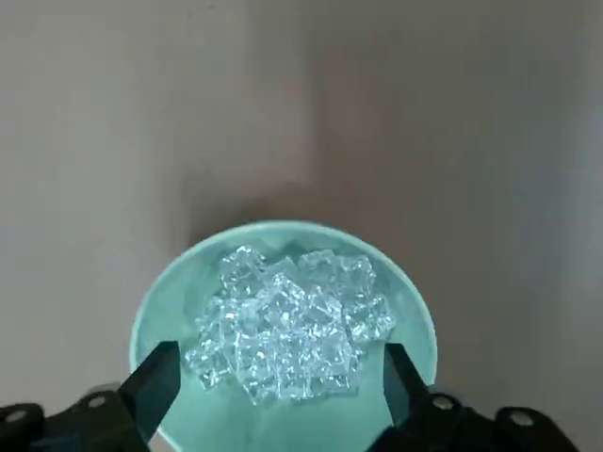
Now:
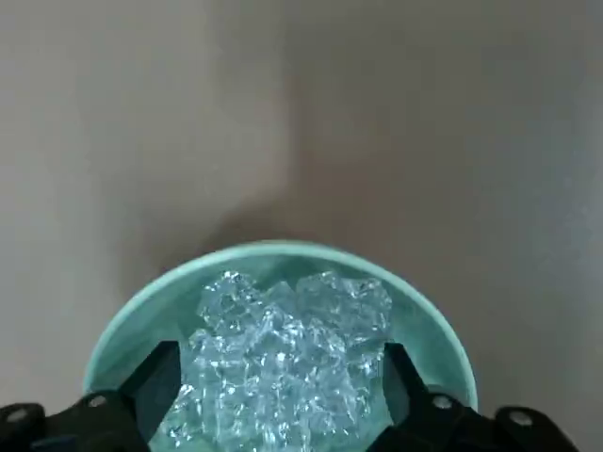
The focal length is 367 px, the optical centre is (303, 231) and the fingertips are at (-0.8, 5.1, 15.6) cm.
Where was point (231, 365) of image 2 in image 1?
[246, 321]
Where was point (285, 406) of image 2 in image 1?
[292, 354]
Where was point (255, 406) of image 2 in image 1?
[267, 353]
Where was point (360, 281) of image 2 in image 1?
[351, 258]
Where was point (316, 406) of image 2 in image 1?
[316, 355]
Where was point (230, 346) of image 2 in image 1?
[244, 306]
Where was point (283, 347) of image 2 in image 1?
[289, 306]
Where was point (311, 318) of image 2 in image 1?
[311, 285]
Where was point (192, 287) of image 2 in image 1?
[214, 258]
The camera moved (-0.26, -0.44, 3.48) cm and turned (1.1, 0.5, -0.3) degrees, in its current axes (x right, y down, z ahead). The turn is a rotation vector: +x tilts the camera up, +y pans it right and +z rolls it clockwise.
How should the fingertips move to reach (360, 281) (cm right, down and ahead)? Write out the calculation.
In image 1: (351, 258)
Lens distortion: small, but the point shifts too little to triangulate reliably
Depth ≈ 14.4 cm
Right of the camera = (x − centre x) × depth ÷ focal length = (360 − 303) × 14.4 ÷ 367 = 2.2 cm
Down from the camera = (y − centre y) × depth ÷ focal length = (281 − 231) × 14.4 ÷ 367 = 2.0 cm
From the fingertips = (right, down, depth) − fingertips = (2.2, 2.0, 14.4) − (-0.8, 5.1, 15.6) = (3.0, -3.1, -1.2) cm
Between the fingers? no
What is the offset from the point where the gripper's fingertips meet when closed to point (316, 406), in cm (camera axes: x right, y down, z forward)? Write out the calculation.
In image 1: (316, 355)
Lens distortion: small
With the camera's turn undone = (316, 355) rotated by (-1.1, -0.5, 0.3) degrees = (312, 363)
Shift in y = 363 − 406 = -43 px
Pixels from centre = 363 − 231 = 132 px
Depth = (focal length × move down − pixels from centre × move ahead) ÷ shift = (367 × (-0.44) − 132 × 3.48) ÷ (-43) = (-161.48 − 459.36) ÷ (-43) = -620.84 ÷ (-43) = 14.4 cm
Right of the camera = (x − centre x) × depth ÷ focal length = (316 − 303) × 14.4 ÷ 367 = 0.5 cm
Down from the camera = (y − centre y) × depth ÷ focal length = (406 − 231) × 14.4 ÷ 367 = 6.9 cm
From the fingertips = (right, down, depth) − fingertips = (0.5, 6.9, 14.4) − (-0.8, 5.1, 15.6) = (1.3, 1.8, -1.2) cm
Between the fingers? maybe
